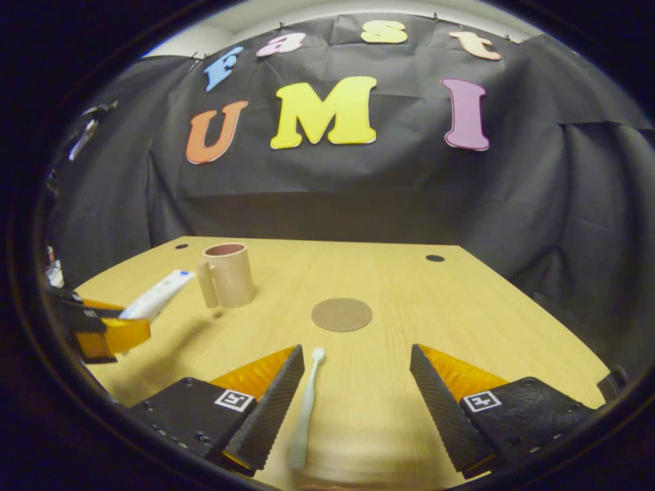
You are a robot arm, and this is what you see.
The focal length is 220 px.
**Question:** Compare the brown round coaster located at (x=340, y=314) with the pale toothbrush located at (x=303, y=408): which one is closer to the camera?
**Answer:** Looking at the brown round coaster located at (x=340, y=314) and the pale toothbrush located at (x=303, y=408), the camera sits closer to the pale toothbrush.

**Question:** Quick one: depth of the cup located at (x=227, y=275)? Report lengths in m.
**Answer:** The camera sees the cup located at (x=227, y=275) at a depth of 0.326 meters.

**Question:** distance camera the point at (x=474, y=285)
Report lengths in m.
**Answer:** The point at (x=474, y=285) has a depth from the camera of 0.393 meters.

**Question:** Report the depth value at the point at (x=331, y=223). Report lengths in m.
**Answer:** Seen from the camera, the point at (x=331, y=223) lies at a depth of 0.729 meters.

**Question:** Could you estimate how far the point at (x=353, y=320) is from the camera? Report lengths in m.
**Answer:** Relative to the camera, the point at (x=353, y=320) sits at a depth of 0.315 meters.

